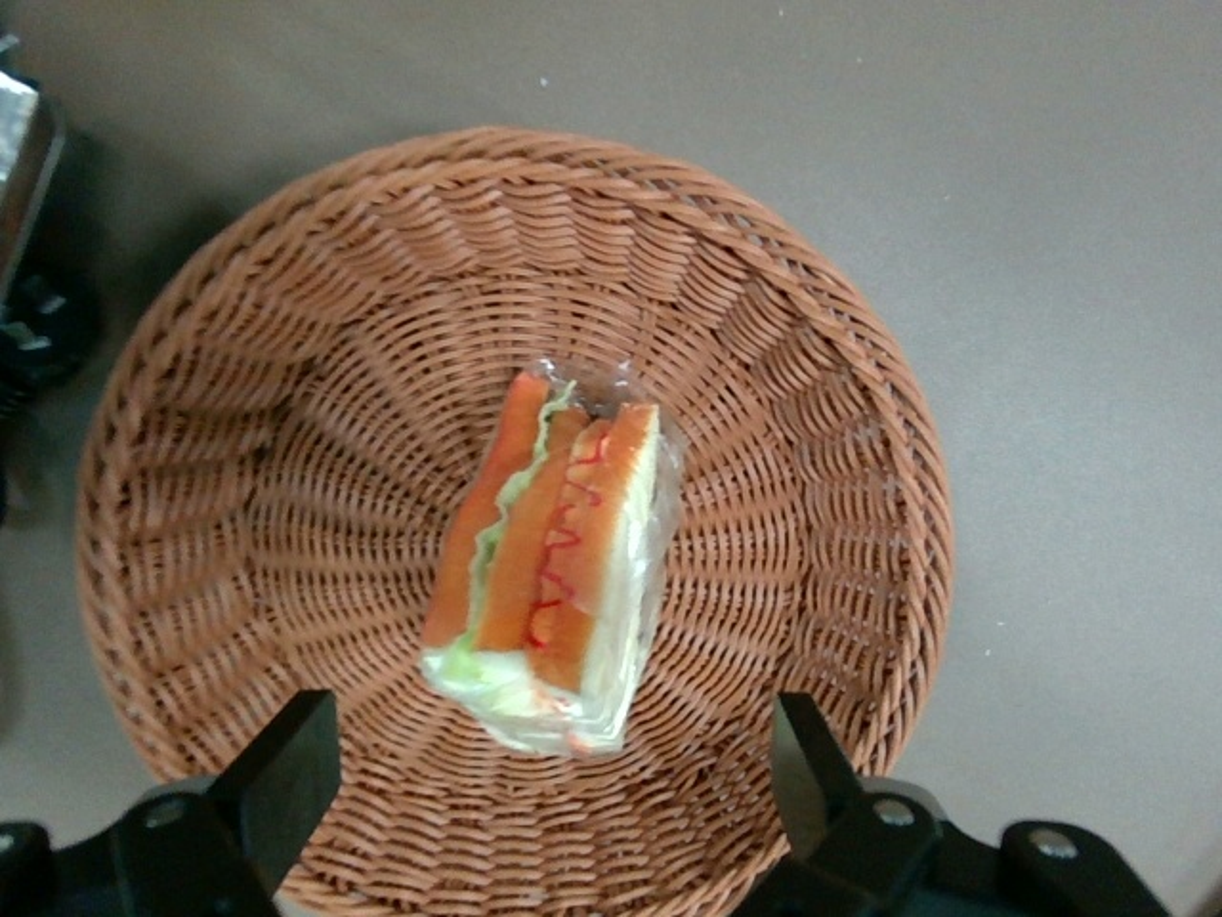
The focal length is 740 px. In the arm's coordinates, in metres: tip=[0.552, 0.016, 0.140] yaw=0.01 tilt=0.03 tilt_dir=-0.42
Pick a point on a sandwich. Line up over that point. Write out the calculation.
Sandwich: pixel (552, 564)
Going straight down, the gripper lands at: (561, 698)
Error right in the picture ≈ -0.003 m
Error up in the picture ≈ 0.023 m
Picture right, in the arm's axes = (cos(yaw), sin(yaw)) = (cos(0.01), sin(0.01)) = (1.000, 0.010)
Picture up, in the arm's axes = (-sin(yaw), cos(yaw)) = (-0.010, 1.000)
Move = error right × picture right + error up × picture up = -0.003 × (1.000, 0.010) + 0.023 × (-0.010, 1.000) = (-0.003, 0.023) m
Goal = tip + move = (0.552, 0.016) + (-0.003, 0.023) = (0.549, 0.039) m
Length of the move = √((-0.003)² + 0.023²) = 0.023 m
Lined up already (within 0.02 m)? 0.023 ≥ 0.02, so no
